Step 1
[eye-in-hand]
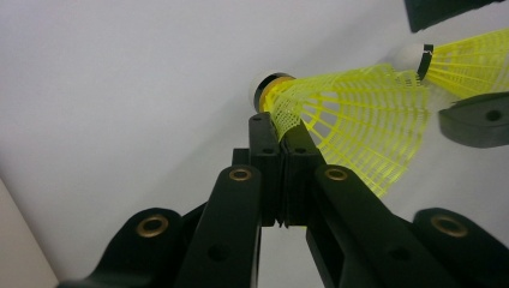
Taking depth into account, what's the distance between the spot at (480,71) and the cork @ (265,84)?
approx. 15.1 centimetres
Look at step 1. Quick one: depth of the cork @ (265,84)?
approx. 13.6 centimetres
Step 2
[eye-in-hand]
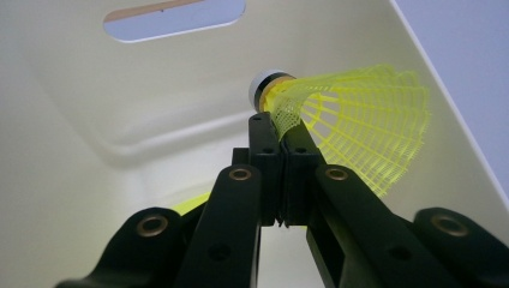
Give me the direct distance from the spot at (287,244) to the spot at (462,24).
approx. 33.4 centimetres
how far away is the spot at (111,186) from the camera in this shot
approx. 21.5 centimetres
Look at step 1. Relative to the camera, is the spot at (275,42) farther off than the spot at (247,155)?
yes
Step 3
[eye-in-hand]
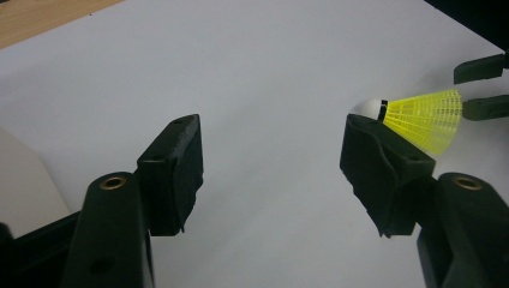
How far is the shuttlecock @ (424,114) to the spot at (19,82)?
approx. 39.6 centimetres
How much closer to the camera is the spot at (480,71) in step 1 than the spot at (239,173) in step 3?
7.0 centimetres
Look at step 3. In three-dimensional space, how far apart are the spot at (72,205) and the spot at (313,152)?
approx. 21.7 centimetres
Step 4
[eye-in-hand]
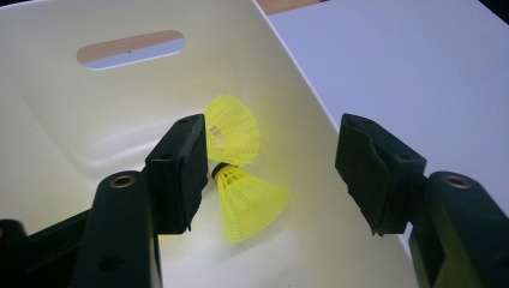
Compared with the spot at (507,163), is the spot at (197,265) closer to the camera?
yes
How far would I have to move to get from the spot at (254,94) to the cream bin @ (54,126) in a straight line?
approx. 17.1 centimetres
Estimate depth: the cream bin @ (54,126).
approx. 21.6 centimetres
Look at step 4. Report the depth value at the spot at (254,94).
approx. 24.1 centimetres
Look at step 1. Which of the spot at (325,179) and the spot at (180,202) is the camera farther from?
the spot at (180,202)
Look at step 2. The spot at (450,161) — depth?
approx. 25.8 centimetres
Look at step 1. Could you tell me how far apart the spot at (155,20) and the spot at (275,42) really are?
approx. 10.5 centimetres
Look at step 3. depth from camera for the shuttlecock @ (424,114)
approx. 24.5 centimetres
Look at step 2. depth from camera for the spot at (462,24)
approx. 31.2 centimetres
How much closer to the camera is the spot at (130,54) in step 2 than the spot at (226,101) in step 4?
6.3 centimetres
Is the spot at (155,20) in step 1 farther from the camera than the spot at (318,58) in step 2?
yes
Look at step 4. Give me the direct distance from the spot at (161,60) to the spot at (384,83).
approx. 29.7 centimetres
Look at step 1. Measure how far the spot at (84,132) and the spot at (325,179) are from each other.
approx. 19.1 centimetres
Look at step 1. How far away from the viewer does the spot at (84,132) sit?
approx. 19.4 centimetres
